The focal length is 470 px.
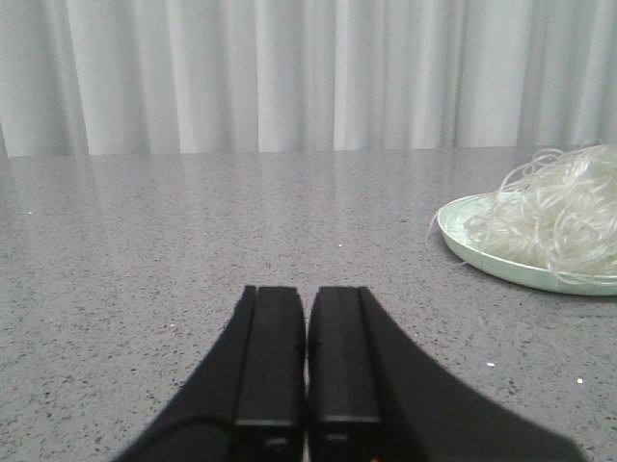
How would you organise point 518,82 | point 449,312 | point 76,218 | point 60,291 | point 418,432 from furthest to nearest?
point 518,82 → point 76,218 → point 60,291 → point 449,312 → point 418,432

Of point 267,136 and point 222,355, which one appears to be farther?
point 267,136

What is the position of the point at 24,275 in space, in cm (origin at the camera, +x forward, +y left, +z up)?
(38.2, 22.8, -5.3)

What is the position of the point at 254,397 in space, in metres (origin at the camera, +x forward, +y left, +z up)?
(0.076, 0.009, -0.030)

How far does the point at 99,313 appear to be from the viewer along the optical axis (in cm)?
32.4

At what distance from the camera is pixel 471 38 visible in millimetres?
764

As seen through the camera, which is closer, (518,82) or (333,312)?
(333,312)

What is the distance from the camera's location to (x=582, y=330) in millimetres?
291

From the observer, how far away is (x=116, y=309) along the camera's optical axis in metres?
0.329

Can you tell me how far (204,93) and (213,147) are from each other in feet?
0.300

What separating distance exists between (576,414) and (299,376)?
0.205 m

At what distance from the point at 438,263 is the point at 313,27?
20.01 inches

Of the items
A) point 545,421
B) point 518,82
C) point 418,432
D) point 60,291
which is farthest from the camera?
point 518,82

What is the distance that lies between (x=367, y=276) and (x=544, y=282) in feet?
0.401

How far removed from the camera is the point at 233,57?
77.4 centimetres

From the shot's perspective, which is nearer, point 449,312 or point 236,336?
point 236,336

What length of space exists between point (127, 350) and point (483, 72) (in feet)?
2.286

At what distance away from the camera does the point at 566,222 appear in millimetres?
324

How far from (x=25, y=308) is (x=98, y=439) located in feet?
0.518

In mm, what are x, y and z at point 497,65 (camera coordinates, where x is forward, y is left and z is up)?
(763, -302, 231)

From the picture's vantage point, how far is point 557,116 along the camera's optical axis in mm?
802

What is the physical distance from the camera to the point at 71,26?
73.9 cm

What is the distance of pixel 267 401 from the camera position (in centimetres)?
7.5
